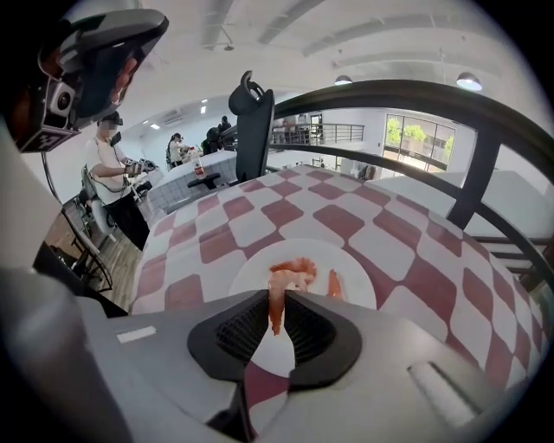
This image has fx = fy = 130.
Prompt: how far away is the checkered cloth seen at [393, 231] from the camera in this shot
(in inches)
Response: approximately 6.8in

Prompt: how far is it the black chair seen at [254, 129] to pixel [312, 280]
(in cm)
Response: approximately 63.5cm

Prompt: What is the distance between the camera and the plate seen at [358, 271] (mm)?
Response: approximately 128mm

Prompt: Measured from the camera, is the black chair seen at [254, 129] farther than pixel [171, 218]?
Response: yes

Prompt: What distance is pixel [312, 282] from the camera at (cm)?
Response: approximately 13.8cm

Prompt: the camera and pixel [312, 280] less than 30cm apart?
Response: yes

